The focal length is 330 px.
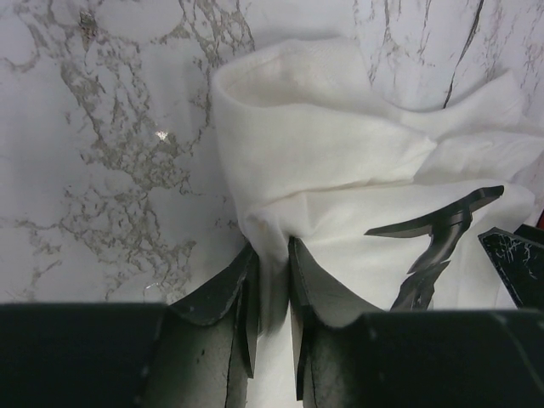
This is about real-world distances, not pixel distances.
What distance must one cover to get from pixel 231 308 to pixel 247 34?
91 millimetres

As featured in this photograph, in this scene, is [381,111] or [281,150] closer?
[281,150]

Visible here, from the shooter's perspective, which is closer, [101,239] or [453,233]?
[101,239]

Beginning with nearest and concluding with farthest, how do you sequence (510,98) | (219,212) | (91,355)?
(91,355) → (219,212) → (510,98)

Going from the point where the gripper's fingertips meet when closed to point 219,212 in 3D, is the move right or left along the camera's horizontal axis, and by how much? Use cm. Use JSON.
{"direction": "left", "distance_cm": 2.1}

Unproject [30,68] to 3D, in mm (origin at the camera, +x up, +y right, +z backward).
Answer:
(36, -64, -85)

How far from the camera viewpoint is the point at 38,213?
0.324 ft

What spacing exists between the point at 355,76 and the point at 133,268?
0.118 metres

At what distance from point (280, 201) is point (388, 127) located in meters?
0.059

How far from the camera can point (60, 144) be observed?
3.76 inches

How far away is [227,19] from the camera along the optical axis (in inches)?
4.26

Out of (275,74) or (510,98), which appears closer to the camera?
(275,74)

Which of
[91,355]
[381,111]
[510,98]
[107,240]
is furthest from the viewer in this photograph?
[510,98]

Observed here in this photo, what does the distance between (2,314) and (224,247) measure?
110 millimetres

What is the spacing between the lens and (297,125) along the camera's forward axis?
0.428 ft

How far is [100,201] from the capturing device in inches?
4.24

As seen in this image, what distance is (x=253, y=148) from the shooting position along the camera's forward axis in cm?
12.6

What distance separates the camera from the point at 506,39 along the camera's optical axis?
0.205m

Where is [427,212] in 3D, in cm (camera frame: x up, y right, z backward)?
(-0.4, 7.6, -16.7)

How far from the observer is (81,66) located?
0.299ft

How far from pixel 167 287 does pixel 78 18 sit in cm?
9.6

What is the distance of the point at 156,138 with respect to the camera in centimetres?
11.0

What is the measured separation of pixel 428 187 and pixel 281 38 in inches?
4.11

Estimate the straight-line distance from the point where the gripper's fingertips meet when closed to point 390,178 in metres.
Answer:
0.066

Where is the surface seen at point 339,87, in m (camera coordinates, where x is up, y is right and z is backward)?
(0.050, 0.026, -0.139)

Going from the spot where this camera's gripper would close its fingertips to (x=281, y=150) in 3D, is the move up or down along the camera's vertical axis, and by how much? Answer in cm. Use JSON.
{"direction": "up", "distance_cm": 4.0}

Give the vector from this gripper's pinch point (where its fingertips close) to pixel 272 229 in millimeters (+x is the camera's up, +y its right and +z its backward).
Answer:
(9, 0, 19)
